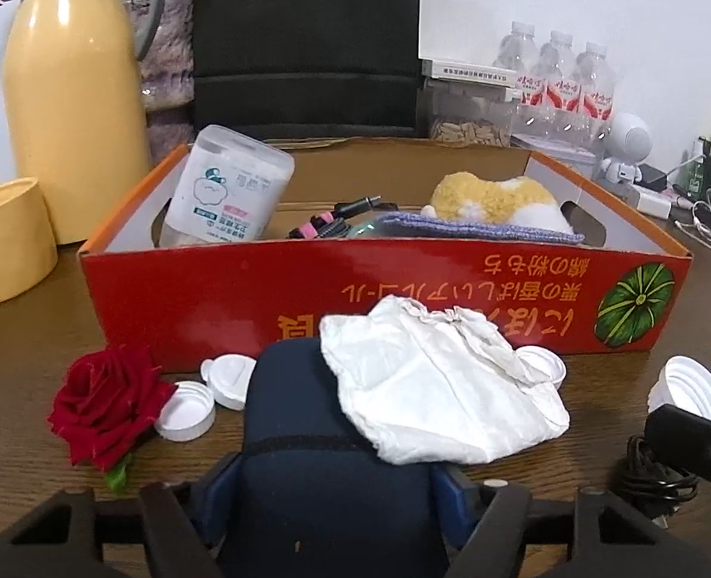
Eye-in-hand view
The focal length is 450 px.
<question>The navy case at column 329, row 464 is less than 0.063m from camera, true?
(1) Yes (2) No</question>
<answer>(2) No</answer>
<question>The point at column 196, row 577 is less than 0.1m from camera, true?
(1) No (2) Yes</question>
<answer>(2) Yes</answer>
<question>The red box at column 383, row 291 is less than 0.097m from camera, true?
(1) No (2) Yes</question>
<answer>(1) No</answer>
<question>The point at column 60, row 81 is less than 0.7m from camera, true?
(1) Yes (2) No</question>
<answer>(1) Yes</answer>
